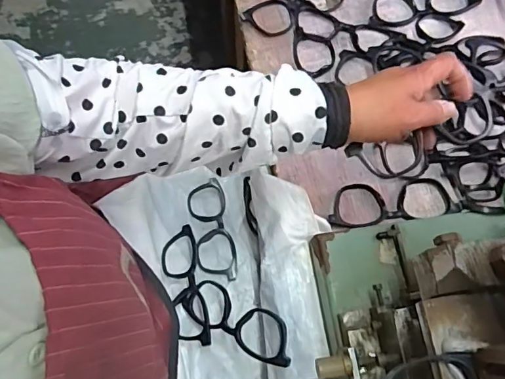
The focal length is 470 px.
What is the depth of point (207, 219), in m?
0.58
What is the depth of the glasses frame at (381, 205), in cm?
50.5
